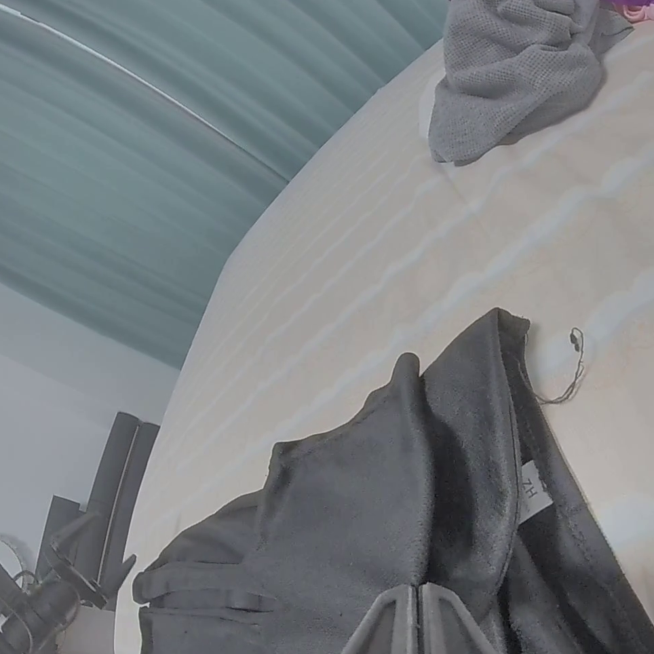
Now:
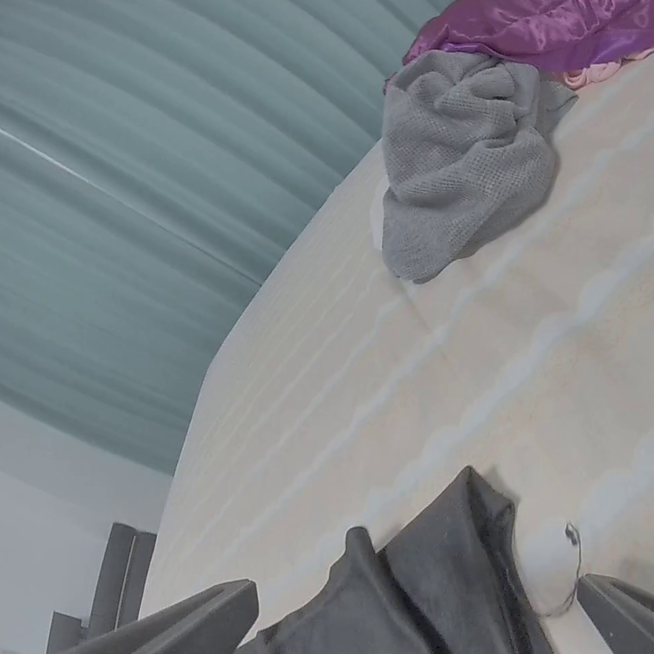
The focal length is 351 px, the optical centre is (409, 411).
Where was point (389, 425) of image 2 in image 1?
[419, 275]
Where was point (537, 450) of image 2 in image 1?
[552, 283]
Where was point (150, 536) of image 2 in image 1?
[153, 426]
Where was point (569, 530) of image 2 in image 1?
[574, 335]
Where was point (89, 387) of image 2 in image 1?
[104, 277]
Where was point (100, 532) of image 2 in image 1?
[103, 422]
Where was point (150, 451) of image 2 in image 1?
[160, 344]
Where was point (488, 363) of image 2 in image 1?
[517, 222]
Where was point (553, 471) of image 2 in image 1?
[564, 296]
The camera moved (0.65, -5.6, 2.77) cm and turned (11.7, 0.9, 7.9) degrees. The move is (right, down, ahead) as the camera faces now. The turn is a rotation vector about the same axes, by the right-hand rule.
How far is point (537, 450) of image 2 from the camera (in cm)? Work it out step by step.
Match in image 1: (552, 283)
Lens distortion: too large to triangulate
Depth ≈ 14.7 cm
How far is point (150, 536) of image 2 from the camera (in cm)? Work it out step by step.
Match in image 1: (153, 426)
Lens distortion: too large to triangulate
Depth ≈ 187.1 cm
